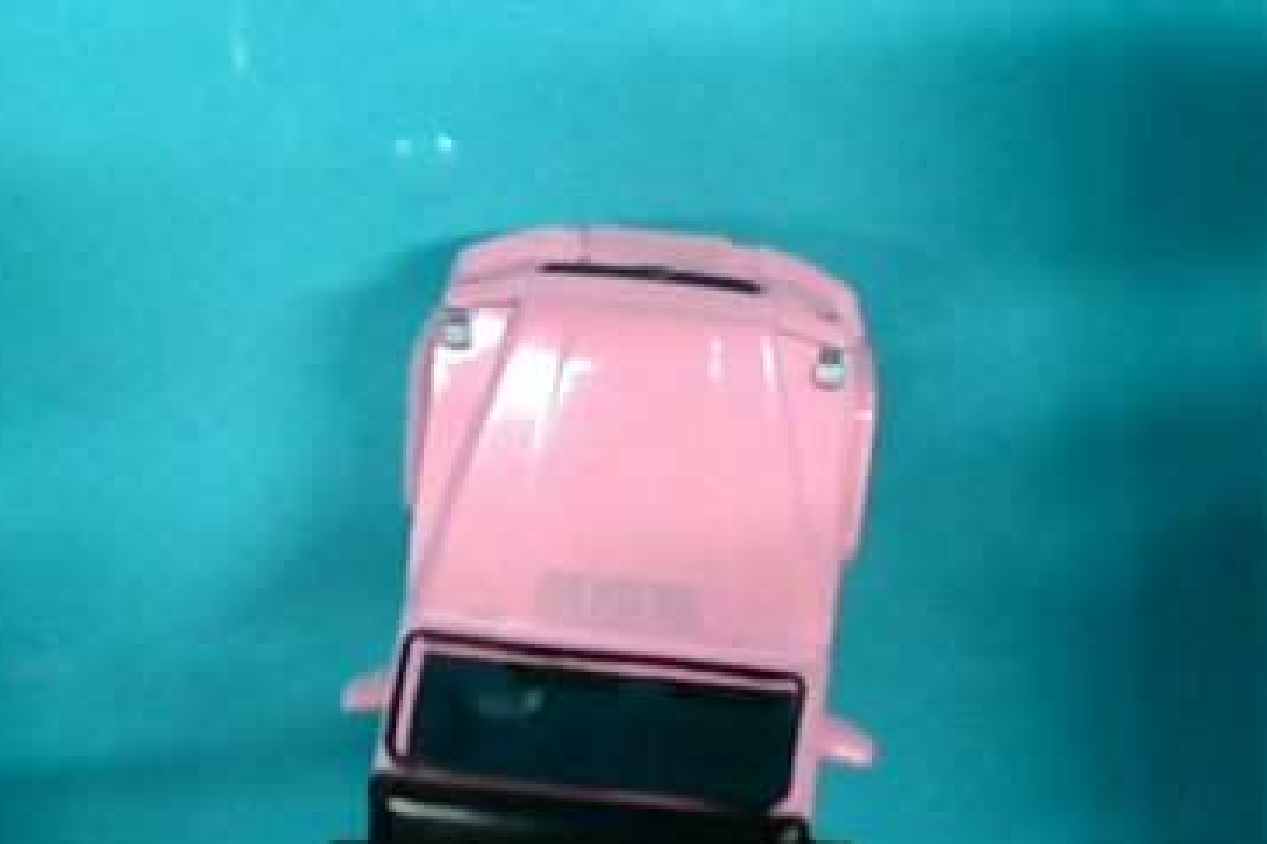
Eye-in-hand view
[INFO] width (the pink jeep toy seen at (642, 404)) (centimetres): 5.1
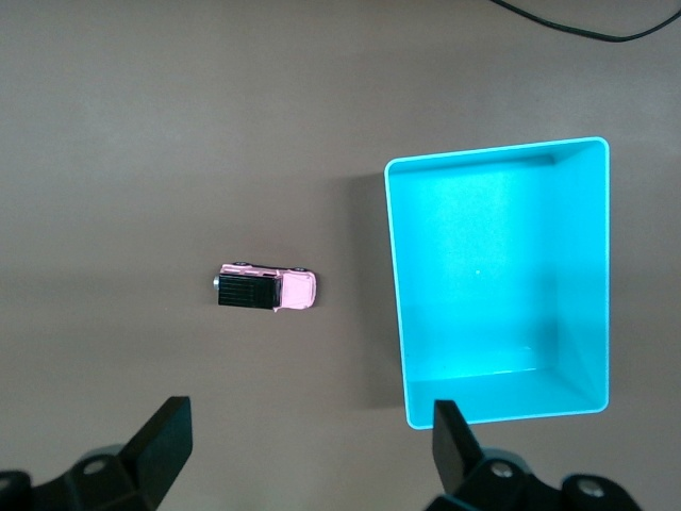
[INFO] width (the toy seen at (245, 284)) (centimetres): 5.3
